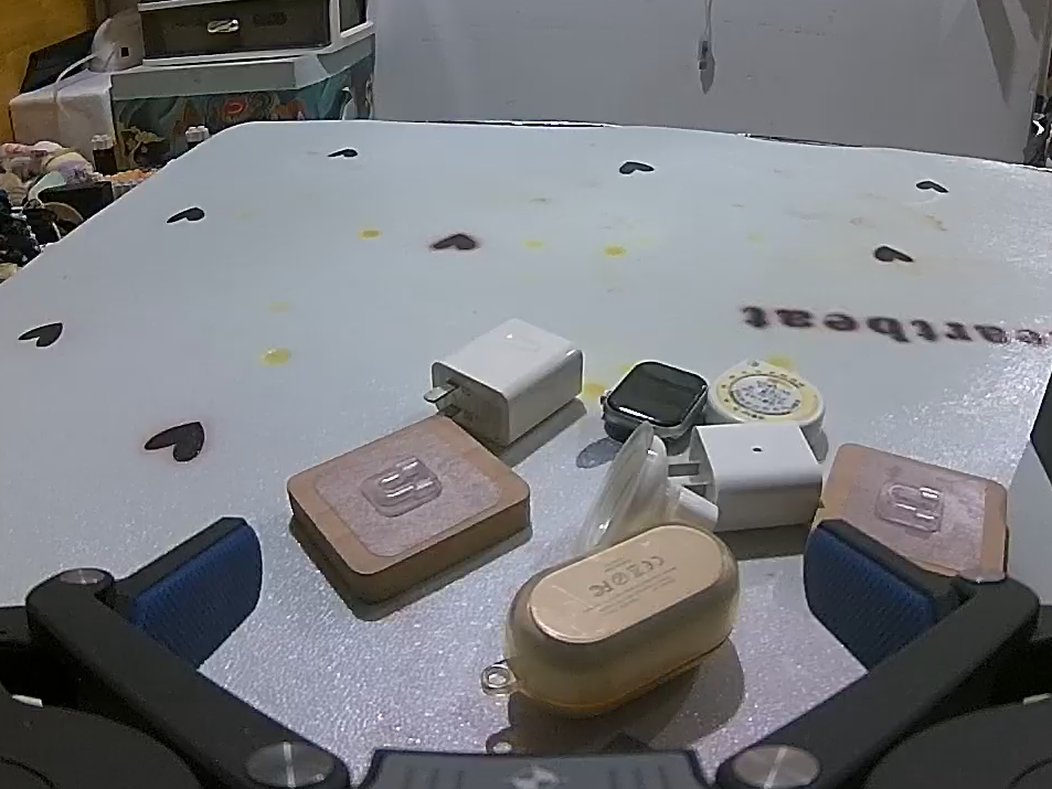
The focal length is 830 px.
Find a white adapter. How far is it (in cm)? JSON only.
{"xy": [519, 373], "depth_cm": 34.0}
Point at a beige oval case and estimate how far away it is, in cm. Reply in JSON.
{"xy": [604, 627], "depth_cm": 21.1}
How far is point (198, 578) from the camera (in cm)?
11.1
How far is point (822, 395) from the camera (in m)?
0.343
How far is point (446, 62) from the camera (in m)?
1.296
